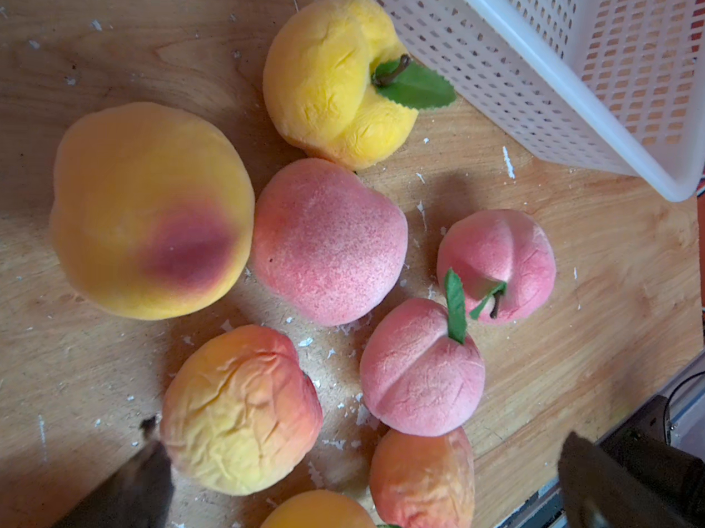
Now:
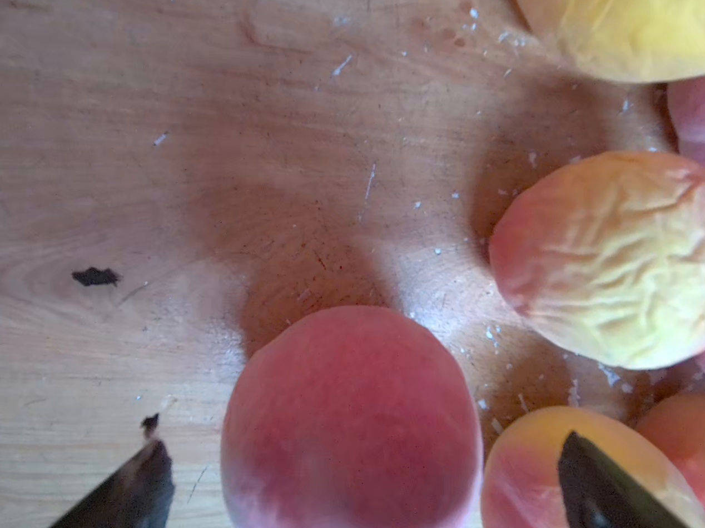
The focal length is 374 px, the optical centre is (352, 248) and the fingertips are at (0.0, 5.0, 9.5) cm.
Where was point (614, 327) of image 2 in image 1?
[220, 483]
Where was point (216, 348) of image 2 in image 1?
out of view
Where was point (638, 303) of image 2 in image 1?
[218, 468]
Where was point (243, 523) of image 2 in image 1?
out of view
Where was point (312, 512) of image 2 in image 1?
out of view
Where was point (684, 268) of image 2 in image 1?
[231, 438]
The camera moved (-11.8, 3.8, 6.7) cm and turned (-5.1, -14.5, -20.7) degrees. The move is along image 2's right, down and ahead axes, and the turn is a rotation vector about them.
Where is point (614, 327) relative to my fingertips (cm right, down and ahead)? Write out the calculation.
Match in image 1: (220, 483)
Lens distortion: small
Without the rotation = (220, 483) rotated by (5.1, 14.5, 20.7) degrees = (262, 386)
Parallax in x = 262 - 614 = -352 px
Pixels from centre = 262 - 352 = -90 px
Depth = (focal length * move right - pixels from centre * move ahead) / parallax = (374 * (-11.8) - (-90) * 6.7) / (-352) = (-4413.2 - (-603)) / (-352) = -3810.2 / (-352) = 10.8 cm
Right of the camera ≈ 7.5 cm
Down from the camera ≈ 2.1 cm
From the fingertips = (right, down, depth) - fingertips = (7.5, 2.1, 10.8) - (0.0, 5.0, 9.5) = (7.5, -2.9, 1.3) cm
Is that point where the fingertips would close? no
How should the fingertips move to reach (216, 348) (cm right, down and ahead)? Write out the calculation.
Match in image 1: out of view, so can't triangulate
Depth ≈ 14.6 cm
Right of the camera ≈ -5.3 cm
Down from the camera ≈ 3.7 cm
From the fingertips = (right, down, depth) - fingertips = (-5.3, 3.7, 14.6) - (0.0, 5.0, 9.5) = (-5.3, -1.3, 5.1) cm
Is that point where the fingertips would close? no
